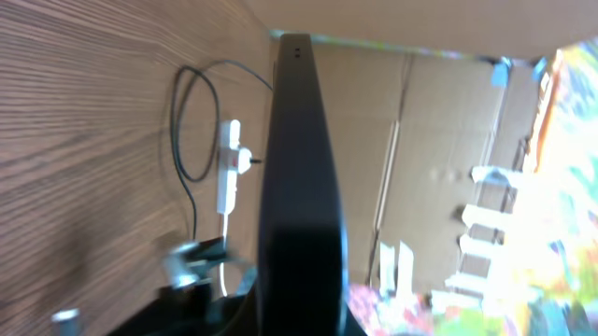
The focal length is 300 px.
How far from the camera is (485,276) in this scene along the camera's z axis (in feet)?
3.509

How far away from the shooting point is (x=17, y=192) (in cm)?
22.3

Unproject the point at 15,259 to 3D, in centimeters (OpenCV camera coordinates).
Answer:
(-21.6, 6.9, 22.9)

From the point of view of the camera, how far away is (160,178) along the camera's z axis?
1.374ft

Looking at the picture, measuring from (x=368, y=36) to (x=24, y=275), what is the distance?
0.897 metres

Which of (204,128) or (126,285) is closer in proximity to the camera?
(126,285)

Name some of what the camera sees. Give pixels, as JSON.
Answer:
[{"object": "phone", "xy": [301, 188]}]

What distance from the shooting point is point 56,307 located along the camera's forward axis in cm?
27.3

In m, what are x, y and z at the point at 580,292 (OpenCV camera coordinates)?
(0.979, 0.432, 1.051)

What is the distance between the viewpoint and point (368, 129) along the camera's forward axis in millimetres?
1010

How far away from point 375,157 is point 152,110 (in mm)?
782

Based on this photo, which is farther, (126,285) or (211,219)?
(211,219)

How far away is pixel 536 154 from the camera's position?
0.973 m

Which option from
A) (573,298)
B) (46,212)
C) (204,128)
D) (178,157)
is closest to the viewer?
(46,212)

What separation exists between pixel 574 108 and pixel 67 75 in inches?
49.42

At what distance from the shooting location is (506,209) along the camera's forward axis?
101.7 centimetres

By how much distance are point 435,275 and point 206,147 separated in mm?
942

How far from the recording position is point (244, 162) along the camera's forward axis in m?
0.642
